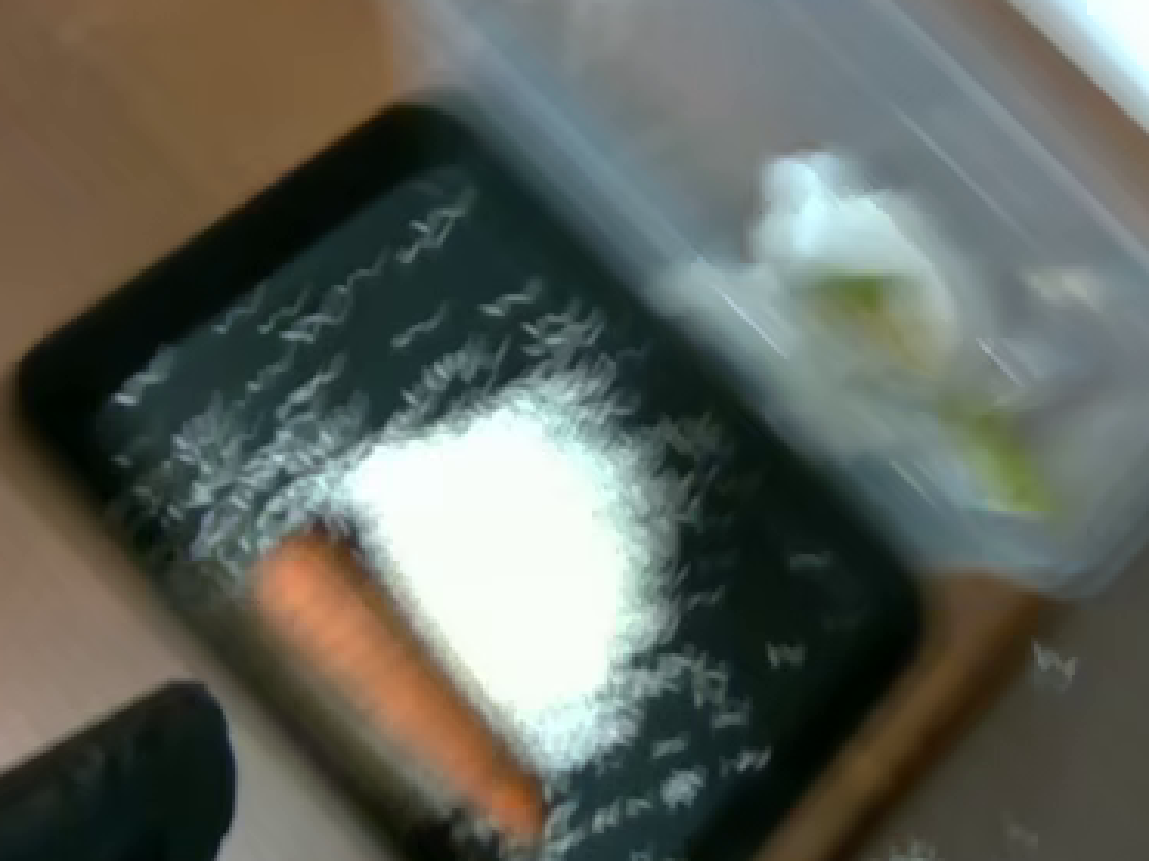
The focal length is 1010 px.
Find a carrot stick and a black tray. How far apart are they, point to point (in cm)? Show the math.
Carrot stick: at (329, 611), depth ≈ 31.7 cm
Black tray: at (252, 339), depth ≈ 36.1 cm
Gap across the image ≈ 9.8 cm
Depth gap = 36.1 - 31.7 = 4.4 cm
Distance = √(gap across the image² + depth gap²) = √(9.8² + 4.4²) = 10.7 cm
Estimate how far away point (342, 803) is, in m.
0.32
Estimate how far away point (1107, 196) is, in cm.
48.3
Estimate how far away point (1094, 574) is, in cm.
41.6
